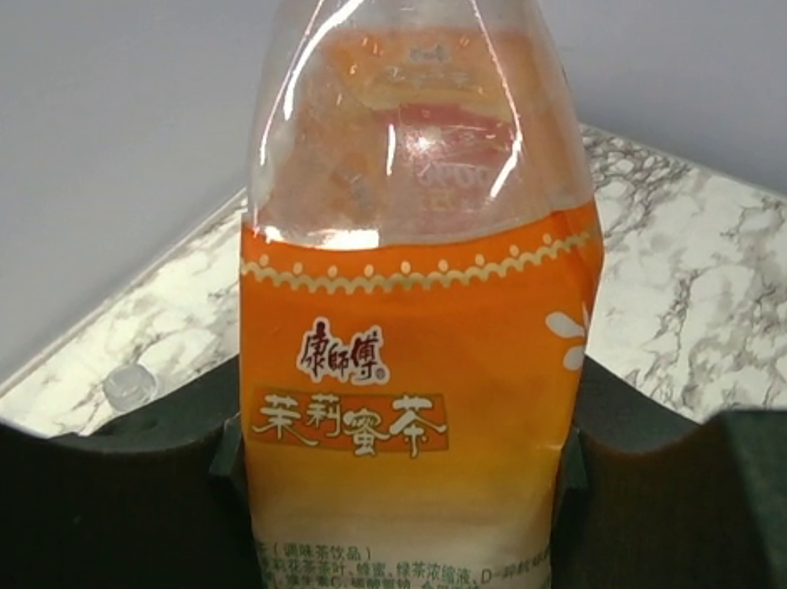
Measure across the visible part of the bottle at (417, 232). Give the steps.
Physical size ≈ 4.2 cm
Endpoints: (247, 215), (602, 251)
Apparent size = √((602 - 247)² + (251 - 215)²) = 357 px
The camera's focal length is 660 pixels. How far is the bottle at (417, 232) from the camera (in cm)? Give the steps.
Distance from the camera = focal length · physical size / apparent size = 660 · 4.2 / 357 = 7.8 cm
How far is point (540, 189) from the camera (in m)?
0.076
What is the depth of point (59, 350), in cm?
66.8
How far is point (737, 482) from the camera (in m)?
0.033
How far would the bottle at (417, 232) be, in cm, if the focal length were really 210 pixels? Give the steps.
Distance from the camera = focal length · physical size / apparent size = 210 · 4.2 / 357 = 2.5 cm
